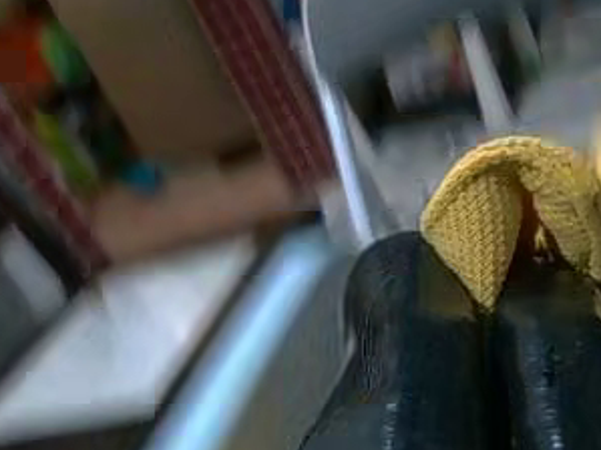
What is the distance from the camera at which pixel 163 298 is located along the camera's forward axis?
3.201ft

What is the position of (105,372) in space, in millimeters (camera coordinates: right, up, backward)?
(-206, -159, -904)

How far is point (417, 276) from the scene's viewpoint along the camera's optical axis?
0.253 ft

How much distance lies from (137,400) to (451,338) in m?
0.80

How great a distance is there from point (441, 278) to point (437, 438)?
21mm

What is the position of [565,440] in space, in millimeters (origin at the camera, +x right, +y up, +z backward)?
(20, -17, -60)

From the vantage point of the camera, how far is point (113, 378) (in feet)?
2.91

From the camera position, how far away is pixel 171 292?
0.97 m

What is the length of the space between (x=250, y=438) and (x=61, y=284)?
849mm

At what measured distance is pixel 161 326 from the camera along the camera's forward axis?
3.035 ft

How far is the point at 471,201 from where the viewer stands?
8.2 cm

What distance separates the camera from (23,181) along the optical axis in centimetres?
122.1

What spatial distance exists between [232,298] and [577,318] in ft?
2.73

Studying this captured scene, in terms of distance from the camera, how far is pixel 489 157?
0.08m

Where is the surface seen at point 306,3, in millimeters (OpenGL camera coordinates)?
(8, 234, -872)

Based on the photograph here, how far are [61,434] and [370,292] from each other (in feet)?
2.76

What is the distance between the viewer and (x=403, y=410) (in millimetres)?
62

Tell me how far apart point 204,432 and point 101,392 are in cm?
58.1
